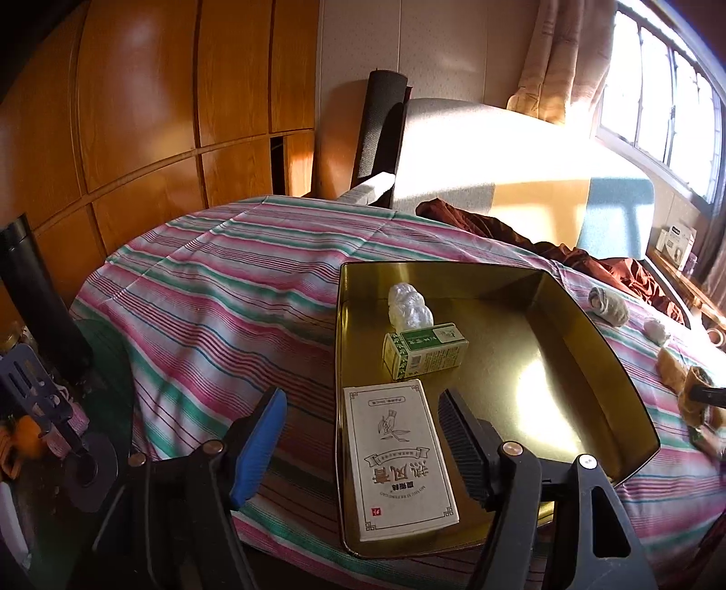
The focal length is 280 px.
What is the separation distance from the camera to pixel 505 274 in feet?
1.049

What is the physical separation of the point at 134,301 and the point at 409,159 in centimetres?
99.0

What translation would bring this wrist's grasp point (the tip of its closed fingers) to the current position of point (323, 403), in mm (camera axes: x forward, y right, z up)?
(95, -32, -38)

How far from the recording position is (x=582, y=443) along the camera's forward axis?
0.595 ft

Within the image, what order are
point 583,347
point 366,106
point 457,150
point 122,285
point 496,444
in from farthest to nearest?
point 366,106 > point 457,150 > point 122,285 > point 583,347 > point 496,444

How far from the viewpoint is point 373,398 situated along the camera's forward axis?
17.0 centimetres

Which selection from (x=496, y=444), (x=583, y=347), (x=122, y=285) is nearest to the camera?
(x=496, y=444)

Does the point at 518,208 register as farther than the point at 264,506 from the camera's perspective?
Yes

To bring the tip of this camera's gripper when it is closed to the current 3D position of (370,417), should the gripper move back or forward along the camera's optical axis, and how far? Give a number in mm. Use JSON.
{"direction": "forward", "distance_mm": 28}

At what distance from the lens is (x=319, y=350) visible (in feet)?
0.894

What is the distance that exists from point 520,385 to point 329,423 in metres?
0.186

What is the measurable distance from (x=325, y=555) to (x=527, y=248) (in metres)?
0.620

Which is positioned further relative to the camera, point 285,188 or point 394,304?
point 285,188

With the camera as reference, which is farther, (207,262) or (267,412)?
(207,262)

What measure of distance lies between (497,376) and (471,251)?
0.904ft

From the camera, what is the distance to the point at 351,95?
3.377ft

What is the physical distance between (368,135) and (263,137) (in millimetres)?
433

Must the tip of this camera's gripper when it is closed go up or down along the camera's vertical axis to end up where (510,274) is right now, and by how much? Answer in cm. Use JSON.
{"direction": "up", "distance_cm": 9.0}

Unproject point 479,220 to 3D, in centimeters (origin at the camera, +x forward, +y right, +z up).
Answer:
(60.2, 28.5, 23.5)

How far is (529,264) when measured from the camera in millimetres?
426

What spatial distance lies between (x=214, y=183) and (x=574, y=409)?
1.036 meters

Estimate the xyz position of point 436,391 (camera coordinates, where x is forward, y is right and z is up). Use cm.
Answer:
(23.6, 6.7, -6.6)

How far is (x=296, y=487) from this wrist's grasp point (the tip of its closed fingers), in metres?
0.105

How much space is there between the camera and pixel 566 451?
0.178m

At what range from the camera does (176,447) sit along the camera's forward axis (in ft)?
0.579

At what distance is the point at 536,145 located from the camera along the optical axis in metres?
0.721

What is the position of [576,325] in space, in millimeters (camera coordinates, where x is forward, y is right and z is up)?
(258, 255, -9)
